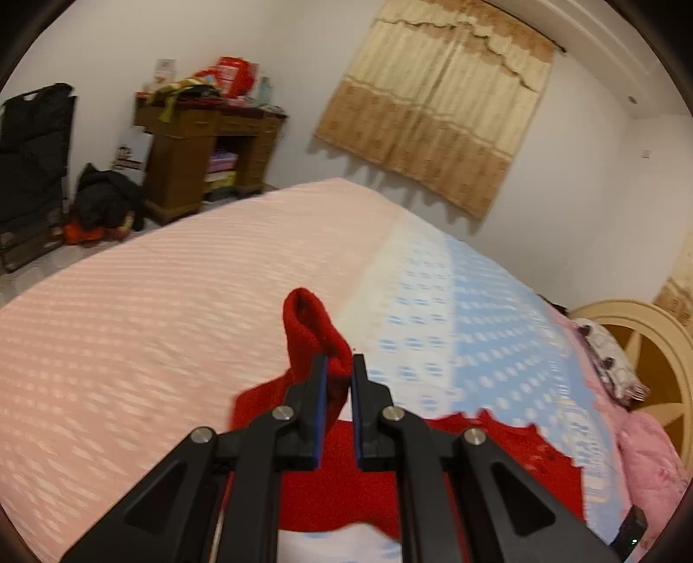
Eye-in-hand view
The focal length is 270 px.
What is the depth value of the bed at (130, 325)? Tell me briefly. Roughly 227mm from the viewpoint.
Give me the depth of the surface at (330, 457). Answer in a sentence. It's roughly 220mm from the lens.
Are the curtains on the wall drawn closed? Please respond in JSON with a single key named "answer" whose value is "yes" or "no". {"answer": "yes"}
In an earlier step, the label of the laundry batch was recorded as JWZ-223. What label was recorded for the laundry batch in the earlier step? The label was JWZ-223.
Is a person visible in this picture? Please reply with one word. No
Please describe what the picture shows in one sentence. The picture shows a bedroom in which a dark gripper is positioned over a red cloth on a large bed with pink and blue patterned bedding, with a cluttered wooden desk and beige and brown curtains in the background.
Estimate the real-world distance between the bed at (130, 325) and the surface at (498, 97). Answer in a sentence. It comes to 2397mm.
